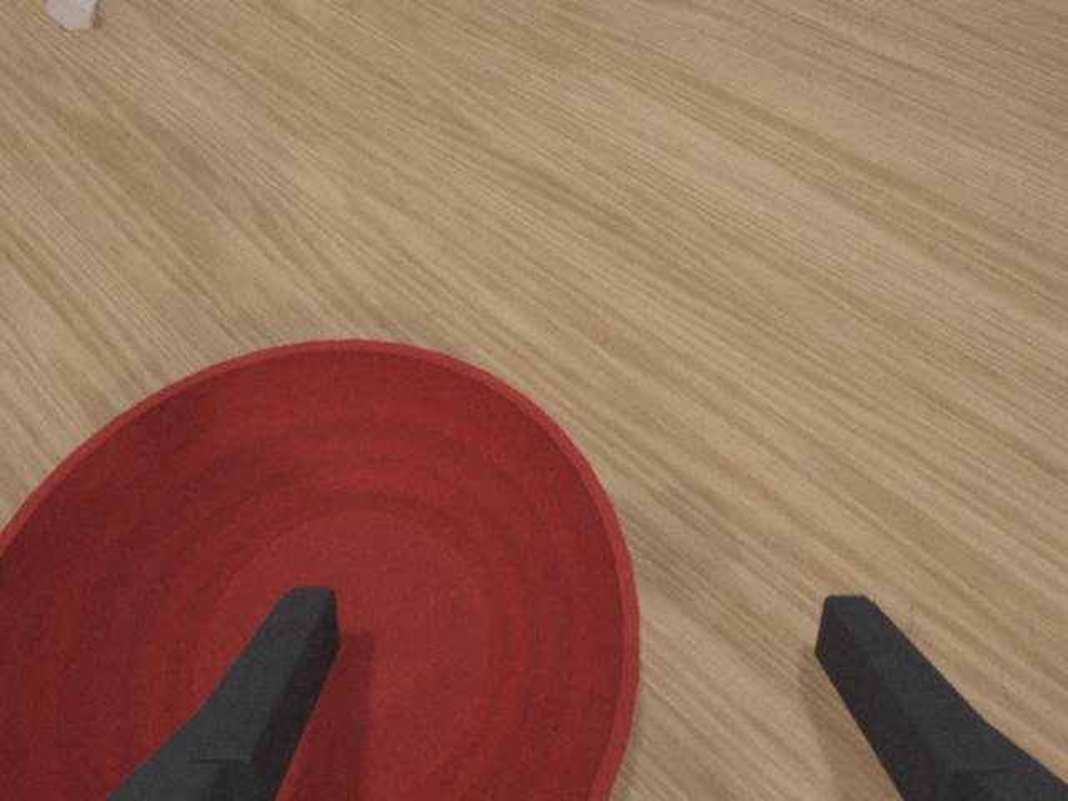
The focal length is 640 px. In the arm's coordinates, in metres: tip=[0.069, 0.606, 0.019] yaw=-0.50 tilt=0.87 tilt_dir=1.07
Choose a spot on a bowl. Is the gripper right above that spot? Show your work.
Bowl: at (362, 508)
Spot straight below the gripper: (576, 628)
Error right in the image ≈ -0.053 m
Error up in the image ≈ 0.032 m
Image right, in the arm's axes = (cos(yaw), sin(yaw)) = (cos(-0.50), sin(-0.50)) = (0.878, -0.479)
Image up, in the arm's axes = (-sin(yaw), cos(yaw)) = (0.479, 0.878)
Move = error right · image right + error up · image up = -0.053 · (0.878, -0.479) + 0.032 · (0.479, 0.878) = (-0.031, 0.053) m
Goal = tip + move = (0.069, 0.606) + (-0.031, 0.053) = (0.038, 0.659) m
Distance to move = √((-0.031)² + 0.053²) = 0.061 m
Lined up (within 0.02 m)? 0.061 ≥ 0.02, so no
